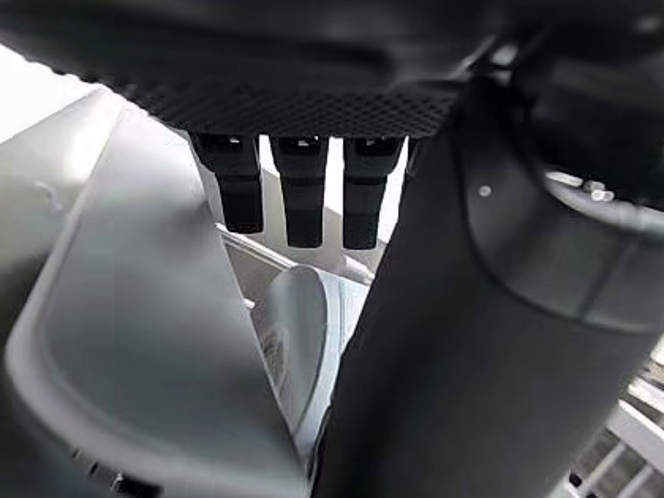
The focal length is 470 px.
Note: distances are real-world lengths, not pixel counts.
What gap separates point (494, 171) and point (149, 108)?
51 millimetres

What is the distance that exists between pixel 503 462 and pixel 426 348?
17mm

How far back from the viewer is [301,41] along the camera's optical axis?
0.051 m

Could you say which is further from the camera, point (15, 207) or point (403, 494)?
point (15, 207)

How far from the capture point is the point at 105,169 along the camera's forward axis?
4.70 inches

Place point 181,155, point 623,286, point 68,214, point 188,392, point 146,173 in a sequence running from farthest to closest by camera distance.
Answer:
point 181,155, point 146,173, point 68,214, point 188,392, point 623,286

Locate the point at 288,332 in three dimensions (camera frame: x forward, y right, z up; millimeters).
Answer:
(115, -10, -21)

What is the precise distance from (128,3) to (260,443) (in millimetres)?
55

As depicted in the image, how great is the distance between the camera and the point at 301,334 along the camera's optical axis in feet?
0.366

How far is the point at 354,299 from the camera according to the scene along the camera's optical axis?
12.0 cm

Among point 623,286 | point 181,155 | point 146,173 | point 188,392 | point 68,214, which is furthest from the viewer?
point 181,155

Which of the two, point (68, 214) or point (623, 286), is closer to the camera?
point (623, 286)

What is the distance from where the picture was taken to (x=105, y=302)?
0.073m

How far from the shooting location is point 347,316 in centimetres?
11.3

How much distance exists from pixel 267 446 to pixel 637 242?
0.052 m

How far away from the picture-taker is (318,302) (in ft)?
0.382

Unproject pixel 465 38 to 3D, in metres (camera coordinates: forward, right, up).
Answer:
(0.049, 0.014, 0.021)

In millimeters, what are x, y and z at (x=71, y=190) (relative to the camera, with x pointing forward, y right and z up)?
(102, -55, 12)

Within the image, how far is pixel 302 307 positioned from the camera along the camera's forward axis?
0.389 feet

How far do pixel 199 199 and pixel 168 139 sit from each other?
56 millimetres

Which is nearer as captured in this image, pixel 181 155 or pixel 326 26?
pixel 326 26

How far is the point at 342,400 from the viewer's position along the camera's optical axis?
6.3 cm

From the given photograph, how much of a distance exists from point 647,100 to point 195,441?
64mm
